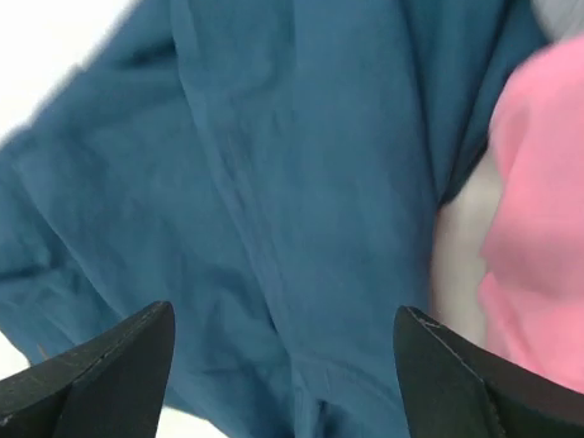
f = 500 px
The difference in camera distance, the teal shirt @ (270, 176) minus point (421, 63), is 3.9 cm.
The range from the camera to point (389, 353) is 28.3 cm.
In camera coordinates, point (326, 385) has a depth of 29.7 cm.
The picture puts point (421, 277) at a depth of 26.8 cm.
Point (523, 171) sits 18.1 cm from the camera.
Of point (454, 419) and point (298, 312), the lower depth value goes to point (454, 419).
